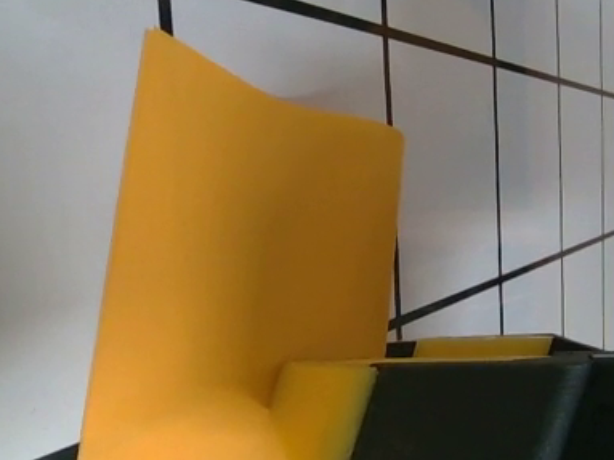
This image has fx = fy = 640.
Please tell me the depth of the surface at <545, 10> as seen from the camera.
0.365m
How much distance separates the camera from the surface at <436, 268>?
0.254m
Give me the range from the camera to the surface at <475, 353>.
0.187m
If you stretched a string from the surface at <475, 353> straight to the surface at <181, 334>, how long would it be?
0.089m
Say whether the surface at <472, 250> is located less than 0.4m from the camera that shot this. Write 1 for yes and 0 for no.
1
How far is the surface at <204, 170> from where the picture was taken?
0.152m
